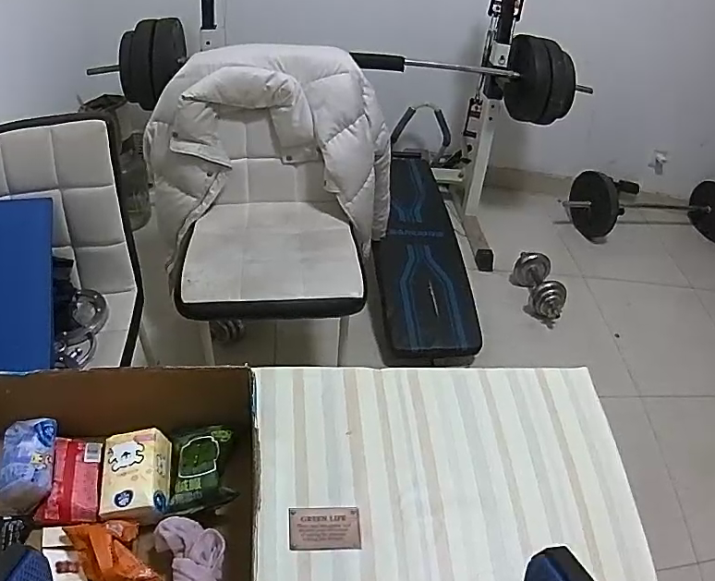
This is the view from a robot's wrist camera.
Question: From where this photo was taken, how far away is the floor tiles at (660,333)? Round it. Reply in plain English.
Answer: From where the picture was taken, the floor tiles at (660,333) are about 6 feet away.

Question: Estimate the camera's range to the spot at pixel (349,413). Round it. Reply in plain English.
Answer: Relative to the camera, the spot at pixel (349,413) sits at a depth of 2 feet.

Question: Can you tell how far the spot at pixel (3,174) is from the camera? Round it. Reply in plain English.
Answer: Looking through the camera, the spot at pixel (3,174) is about 3 feet away.

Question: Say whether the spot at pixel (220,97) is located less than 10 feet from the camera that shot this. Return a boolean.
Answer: True

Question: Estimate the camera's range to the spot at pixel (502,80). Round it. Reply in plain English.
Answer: Along the camera's viewing axis, the spot at pixel (502,80) is 6 feet out.

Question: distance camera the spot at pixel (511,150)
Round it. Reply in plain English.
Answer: The spot at pixel (511,150) lies at roughly 8 feet from the camera.

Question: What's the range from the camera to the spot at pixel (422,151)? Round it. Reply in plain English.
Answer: The estimated depth of the spot at pixel (422,151) from the camera is 7 feet.

